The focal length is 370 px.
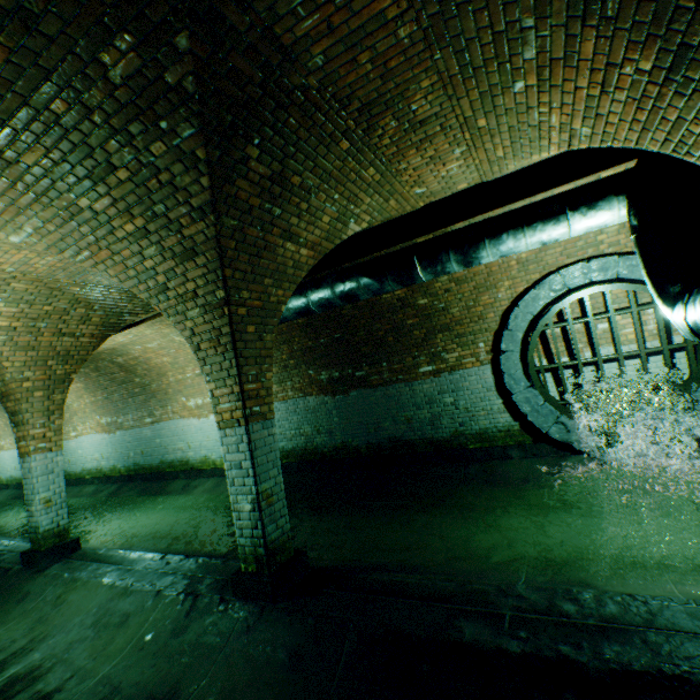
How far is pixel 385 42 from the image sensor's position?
2.59 m

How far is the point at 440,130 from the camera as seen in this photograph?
12.1 ft

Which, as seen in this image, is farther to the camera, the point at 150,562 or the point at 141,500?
the point at 141,500

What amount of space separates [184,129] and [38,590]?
22.2 feet

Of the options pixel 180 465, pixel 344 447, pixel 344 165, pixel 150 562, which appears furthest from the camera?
pixel 180 465

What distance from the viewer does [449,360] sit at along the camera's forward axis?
7.92 meters

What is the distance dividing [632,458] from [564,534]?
234 cm

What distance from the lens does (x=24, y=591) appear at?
18.3 feet

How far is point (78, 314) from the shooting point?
6.39 metres

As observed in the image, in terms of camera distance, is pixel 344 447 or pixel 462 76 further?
pixel 344 447

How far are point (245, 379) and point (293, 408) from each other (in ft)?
19.6

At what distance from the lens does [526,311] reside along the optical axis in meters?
6.87

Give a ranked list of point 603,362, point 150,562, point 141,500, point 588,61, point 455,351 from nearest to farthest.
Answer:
point 588,61 → point 150,562 → point 603,362 → point 455,351 → point 141,500

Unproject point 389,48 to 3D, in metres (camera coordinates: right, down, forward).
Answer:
(0.29, -2.19, 2.65)

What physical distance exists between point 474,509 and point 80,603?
19.4ft

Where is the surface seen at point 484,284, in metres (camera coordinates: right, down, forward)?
(2.62, -1.28, 7.19)

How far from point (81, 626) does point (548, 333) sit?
27.3 feet

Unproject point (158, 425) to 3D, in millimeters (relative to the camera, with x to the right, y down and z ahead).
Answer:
(-6521, 2552, 12538)

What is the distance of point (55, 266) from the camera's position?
509cm

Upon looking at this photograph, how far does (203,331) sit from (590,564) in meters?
4.93

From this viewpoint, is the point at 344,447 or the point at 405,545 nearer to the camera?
the point at 405,545

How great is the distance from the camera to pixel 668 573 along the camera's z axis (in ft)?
11.9

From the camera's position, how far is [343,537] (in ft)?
20.5
